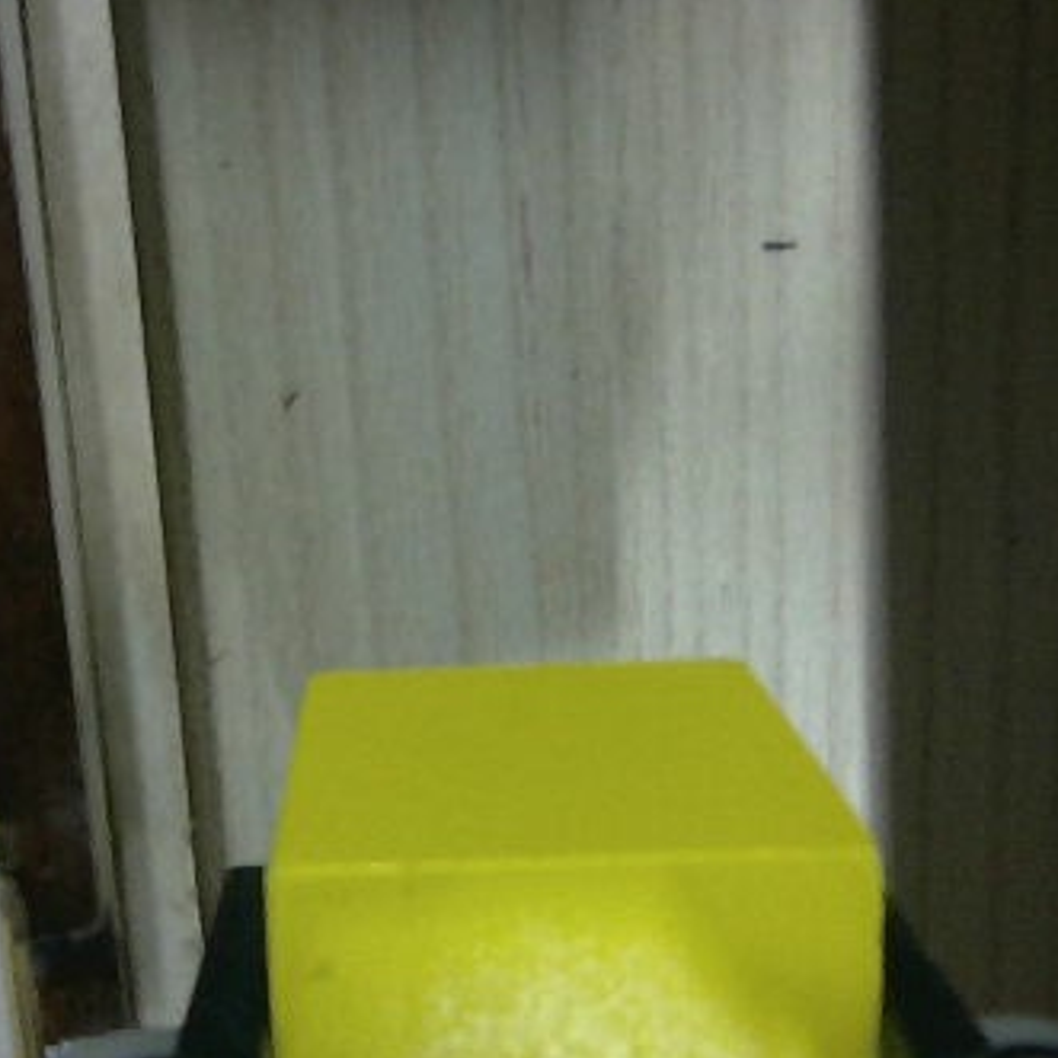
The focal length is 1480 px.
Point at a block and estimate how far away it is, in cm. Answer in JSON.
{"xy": [573, 899], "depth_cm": 12.4}
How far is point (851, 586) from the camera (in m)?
0.231
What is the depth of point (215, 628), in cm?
20.8
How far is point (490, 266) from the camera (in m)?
0.209
